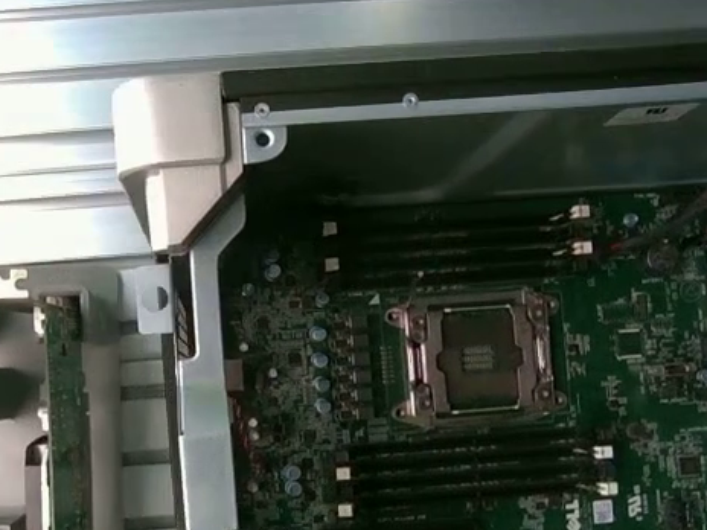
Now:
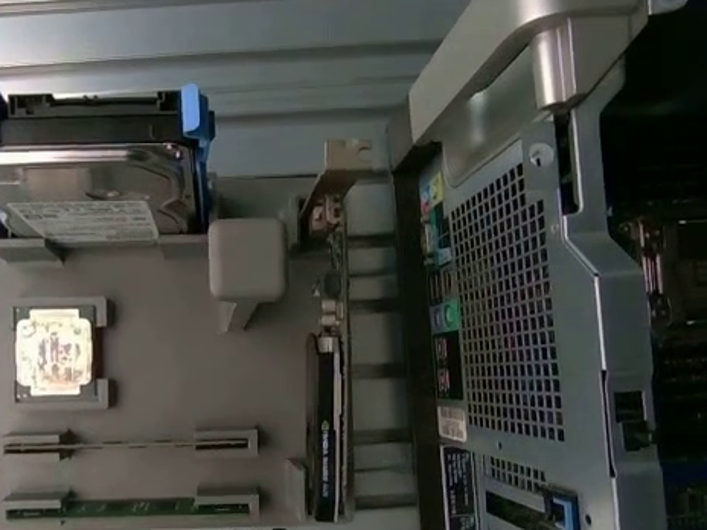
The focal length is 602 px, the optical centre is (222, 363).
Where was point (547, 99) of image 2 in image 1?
[156, 244]
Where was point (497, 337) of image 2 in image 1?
hidden
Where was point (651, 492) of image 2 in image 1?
out of view
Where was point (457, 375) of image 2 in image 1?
hidden
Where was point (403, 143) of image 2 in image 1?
hidden
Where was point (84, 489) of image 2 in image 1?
out of view
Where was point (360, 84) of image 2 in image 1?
hidden
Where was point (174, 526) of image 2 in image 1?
out of view
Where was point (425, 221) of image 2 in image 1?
hidden
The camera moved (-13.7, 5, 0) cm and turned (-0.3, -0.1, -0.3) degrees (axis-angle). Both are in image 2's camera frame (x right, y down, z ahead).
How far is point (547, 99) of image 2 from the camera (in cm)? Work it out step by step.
In image 1: (156, 244)
Lens distortion: small
Corrected for the turn = (156, 244) rotated by (0.3, 0.1, 0.3) degrees = (158, 240)
Disparity in x = 158 - 547 = -389 px
Pixels from centre = 158 - 222 = -64 px
Depth = (focal length · move right - pixels from centre · move ahead) / disparity = (602 · (-13.7) - (-64) · 0) / (-389) = (-8247.4 - 0) / (-389) = -8247.4 / (-389) = 21.2 cm
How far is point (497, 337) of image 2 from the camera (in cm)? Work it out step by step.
In image 1: hidden, so can't triangulate
Depth by eye ≈ 26.8 cm
